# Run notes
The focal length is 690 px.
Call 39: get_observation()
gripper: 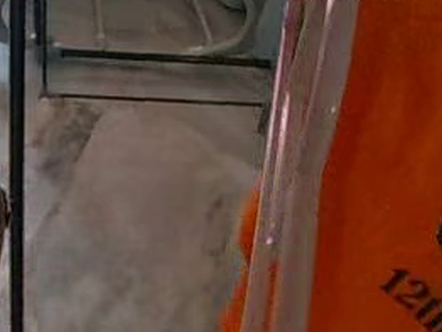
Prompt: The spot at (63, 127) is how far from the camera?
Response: The spot at (63, 127) is at a depth of 1.259 m.

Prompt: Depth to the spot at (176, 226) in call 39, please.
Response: The depth of the spot at (176, 226) in call 39 is 1.140 m.

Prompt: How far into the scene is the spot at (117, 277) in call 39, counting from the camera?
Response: Measured from the camera, the spot at (117, 277) in call 39 is 1.038 m away.

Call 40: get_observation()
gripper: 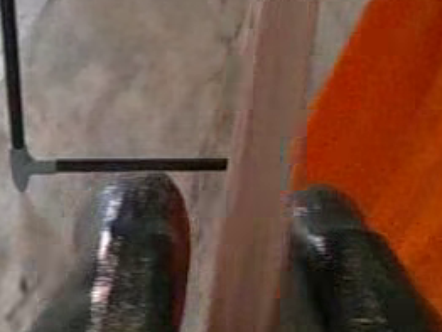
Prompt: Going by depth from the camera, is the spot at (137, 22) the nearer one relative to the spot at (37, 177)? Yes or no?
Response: No

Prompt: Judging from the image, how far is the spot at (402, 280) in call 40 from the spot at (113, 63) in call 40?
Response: The vector from the spot at (402, 280) in call 40 to the spot at (113, 63) in call 40 has a length of 0.959 m.

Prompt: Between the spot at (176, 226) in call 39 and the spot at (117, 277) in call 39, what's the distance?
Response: The real-world distance between the spot at (176, 226) in call 39 and the spot at (117, 277) in call 39 is approximately 0.150 m.

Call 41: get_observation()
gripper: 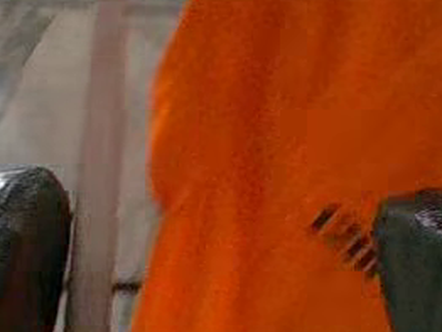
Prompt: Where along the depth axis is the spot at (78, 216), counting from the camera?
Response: Judging by eye, the spot at (78, 216) is 0.099 m from the camera.

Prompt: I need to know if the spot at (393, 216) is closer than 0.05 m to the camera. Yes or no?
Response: No

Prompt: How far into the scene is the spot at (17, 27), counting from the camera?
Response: Looking through the camera, the spot at (17, 27) is about 1.215 m away.

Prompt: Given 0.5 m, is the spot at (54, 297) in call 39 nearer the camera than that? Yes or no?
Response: No

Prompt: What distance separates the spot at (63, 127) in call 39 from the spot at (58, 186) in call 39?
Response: The 3D distance between the spot at (63, 127) in call 39 and the spot at (58, 186) in call 39 comes to 0.155 m.

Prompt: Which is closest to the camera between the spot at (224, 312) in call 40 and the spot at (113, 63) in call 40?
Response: Out of the spot at (224, 312) in call 40 and the spot at (113, 63) in call 40, closest to the camera is the spot at (224, 312) in call 40.

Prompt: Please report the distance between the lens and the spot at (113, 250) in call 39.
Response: The spot at (113, 250) in call 39 appears at a camera distance of 1.075 m.

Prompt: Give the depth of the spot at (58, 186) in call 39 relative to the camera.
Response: Seen from the camera, the spot at (58, 186) in call 39 lies at a depth of 1.149 m.

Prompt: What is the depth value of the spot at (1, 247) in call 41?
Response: The camera is separated from the spot at (1, 247) in call 41 by 0.072 m.

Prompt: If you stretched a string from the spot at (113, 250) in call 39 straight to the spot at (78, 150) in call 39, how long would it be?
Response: The Euclidean distance from the spot at (113, 250) in call 39 to the spot at (78, 150) in call 39 measures 0.235 m.

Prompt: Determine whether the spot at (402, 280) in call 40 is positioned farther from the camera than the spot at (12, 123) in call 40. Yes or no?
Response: No

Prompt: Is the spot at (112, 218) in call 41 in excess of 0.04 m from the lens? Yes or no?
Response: Yes

